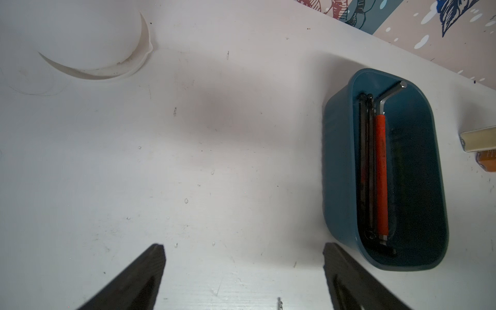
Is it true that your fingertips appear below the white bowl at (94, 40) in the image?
Yes.
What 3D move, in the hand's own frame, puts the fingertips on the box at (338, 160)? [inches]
right 5.0 / down 1.1 / forward 5.6
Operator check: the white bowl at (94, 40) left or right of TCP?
left
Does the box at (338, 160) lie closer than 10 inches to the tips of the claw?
Yes.
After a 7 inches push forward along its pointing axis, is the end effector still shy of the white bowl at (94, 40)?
No.
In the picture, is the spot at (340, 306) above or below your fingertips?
Below.
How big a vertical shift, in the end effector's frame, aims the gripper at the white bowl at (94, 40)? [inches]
up 4.0
